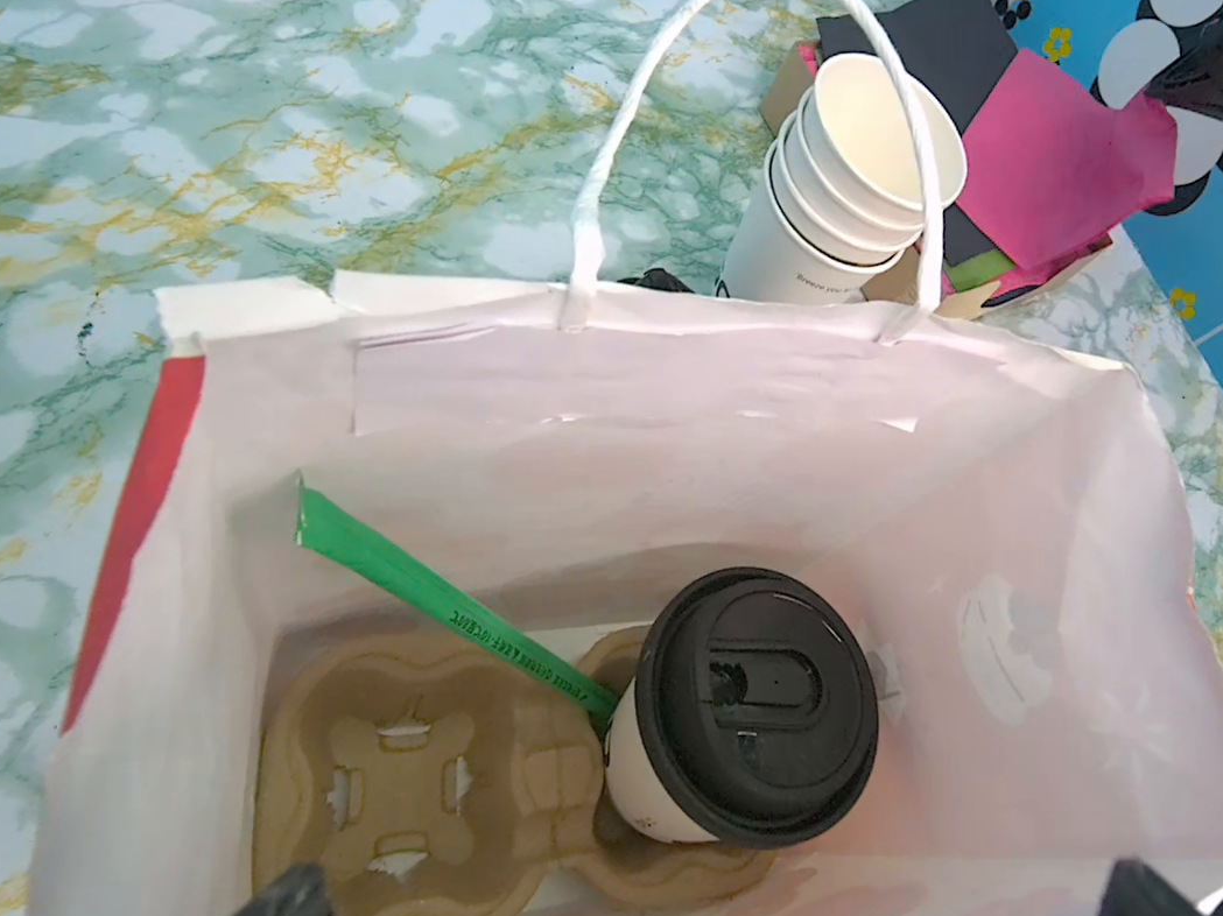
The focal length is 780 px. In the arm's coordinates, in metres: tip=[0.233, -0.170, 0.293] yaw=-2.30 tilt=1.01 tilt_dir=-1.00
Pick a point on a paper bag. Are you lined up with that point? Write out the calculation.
Paper bag: at (754, 481)
Where the gripper would land, going straight down: (451, 901)
Error right in the picture ≈ 0.062 m
Error up in the picture ≈ 0.111 m
Picture right, in the arm's axes = (cos(yaw), sin(yaw)) = (cos(-2.30), sin(-2.30)) = (-0.666, -0.746)
Picture up, in the arm's axes = (-sin(yaw), cos(yaw)) = (0.746, -0.666)
Move = error right · picture right + error up · picture up = 0.062 · (-0.666, -0.746) + 0.111 · (0.746, -0.666) = (0.042, -0.120) m
Target = tip + move = (0.233, -0.170) + (0.042, -0.120) = (0.275, -0.290) m
Distance to move = √(0.042² + (-0.120)²) = 0.127 m
Lined up (within 0.02 m)? 0.127 ≥ 0.02, so no
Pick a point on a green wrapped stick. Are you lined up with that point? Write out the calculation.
Green wrapped stick: at (440, 604)
Where the gripper would land, going straight down: (451, 901)
Error right in the picture ≈ -0.027 m
Error up in the picture ≈ 0.070 m
Picture right, in the arm's axes = (cos(yaw), sin(yaw)) = (cos(-2.30), sin(-2.30)) = (-0.666, -0.746)
Picture up, in the arm's axes = (-sin(yaw), cos(yaw)) = (0.746, -0.666)
Move = error right · picture right + error up · picture up = -0.027 · (-0.666, -0.746) + 0.070 · (0.746, -0.666) = (0.070, -0.026) m
Target = tip + move = (0.233, -0.170) + (0.070, -0.026) = (0.303, -0.196) m
Distance to move = √(0.070² + (-0.026)²) = 0.075 m
Lined up (within 0.02 m)? 0.075 ≥ 0.02, so no
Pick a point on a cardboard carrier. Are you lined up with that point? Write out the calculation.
Cardboard carrier: at (416, 784)
Where the gripper would land, going straight down: (451, 901)
Error right in the picture ≈ -0.015 m
Error up in the picture ≈ 0.040 m
Picture right, in the arm's axes = (cos(yaw), sin(yaw)) = (cos(-2.30), sin(-2.30)) = (-0.666, -0.746)
Picture up, in the arm's axes = (-sin(yaw), cos(yaw)) = (0.746, -0.666)
Move = error right · picture right + error up · picture up = -0.015 · (-0.666, -0.746) + 0.040 · (0.746, -0.666) = (0.040, -0.015) m
Target = tip + move = (0.233, -0.170) + (0.040, -0.015) = (0.273, -0.185) m
Distance to move = √(0.040² + (-0.015)²) = 0.043 m
Lined up (within 0.02 m)? 0.043 ≥ 0.02, so no
